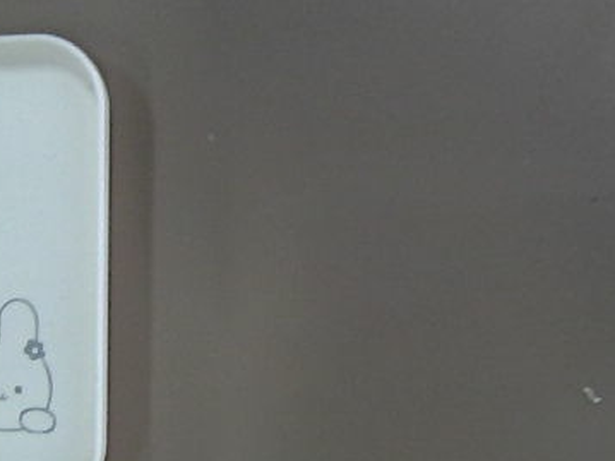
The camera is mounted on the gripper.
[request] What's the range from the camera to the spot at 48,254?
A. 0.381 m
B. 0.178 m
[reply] A.
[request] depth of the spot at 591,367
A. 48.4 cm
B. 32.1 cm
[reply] B.
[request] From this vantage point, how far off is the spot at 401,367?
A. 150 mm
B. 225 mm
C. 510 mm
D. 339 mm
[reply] D.
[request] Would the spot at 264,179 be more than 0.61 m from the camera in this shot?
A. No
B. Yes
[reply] A.
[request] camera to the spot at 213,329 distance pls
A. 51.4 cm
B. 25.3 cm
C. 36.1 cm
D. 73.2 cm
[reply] C.
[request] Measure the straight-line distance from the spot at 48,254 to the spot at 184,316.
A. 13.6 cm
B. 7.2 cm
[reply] B.
